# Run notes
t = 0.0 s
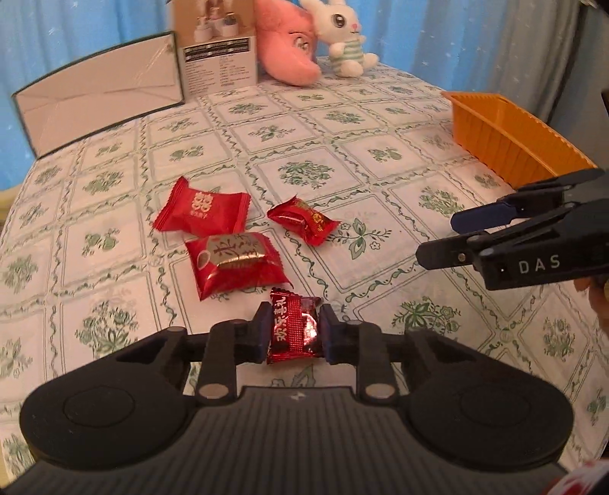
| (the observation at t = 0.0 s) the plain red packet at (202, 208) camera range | 20 cm |
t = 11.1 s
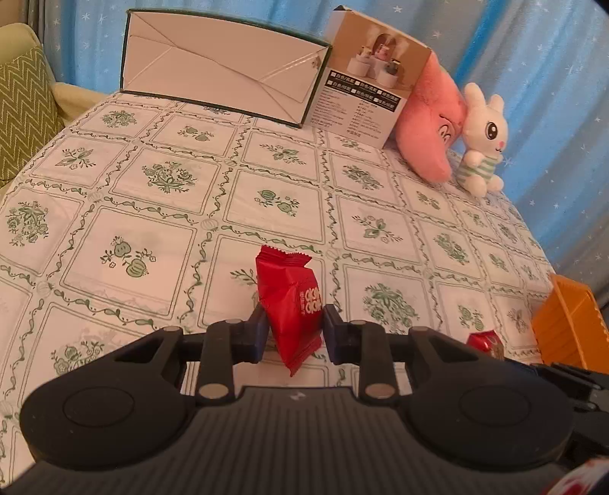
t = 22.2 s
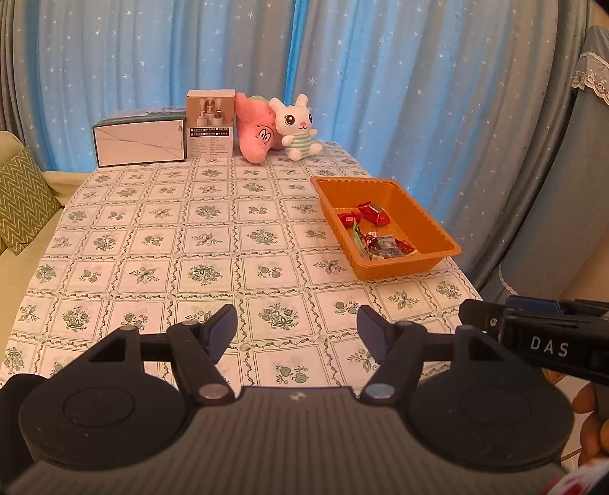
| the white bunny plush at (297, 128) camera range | 76 cm |
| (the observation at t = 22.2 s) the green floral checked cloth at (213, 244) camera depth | 49 cm |
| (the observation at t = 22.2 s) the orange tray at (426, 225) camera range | 53 cm |
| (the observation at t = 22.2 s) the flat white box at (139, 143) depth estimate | 67 cm |
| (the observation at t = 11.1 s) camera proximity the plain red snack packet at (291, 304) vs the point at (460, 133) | the plain red snack packet at (291, 304) |
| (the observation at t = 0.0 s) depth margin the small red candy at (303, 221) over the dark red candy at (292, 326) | 7 cm |
